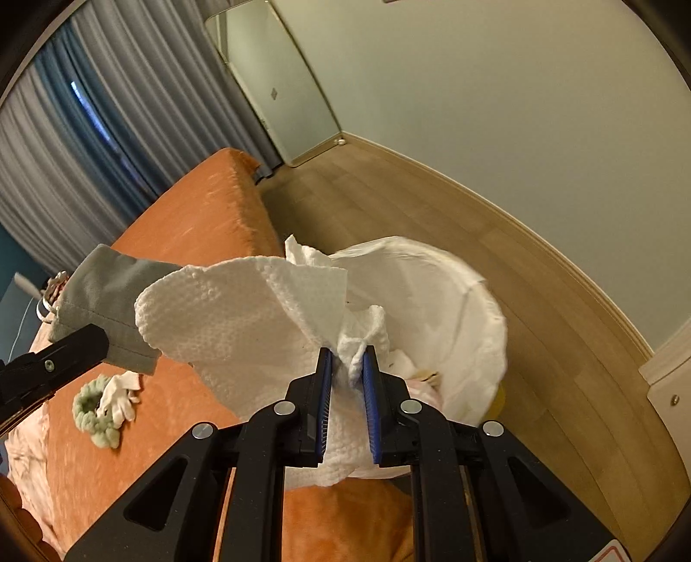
I want to know how far the spot at (204, 116) is from the camera. I need it in metres. Just the number.
1.368
Which is further off, the spot at (560, 168) or the spot at (141, 197)?
spot at (141, 197)
Between the spot at (227, 398) and the spot at (442, 485), how far is it, in metres? Just the number.
0.123
How far into the scene is the spot at (442, 485), counting from the camera, in metres? Just the number.
0.046
Does the spot at (195, 106) or the spot at (433, 374) sit farther from the camera?
spot at (195, 106)
So how far is the spot at (195, 106) from the spot at (141, 197), in metres? Just the number.
0.777
Estimate depth: the spot at (227, 398). I need it in metres. Just the number.
0.131
